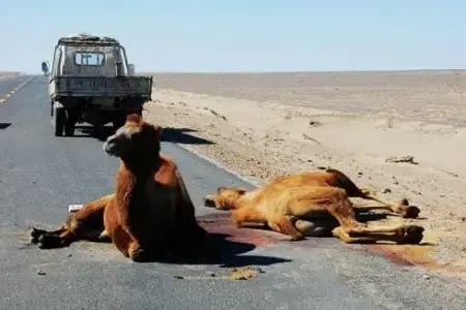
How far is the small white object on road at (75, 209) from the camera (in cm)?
935.2
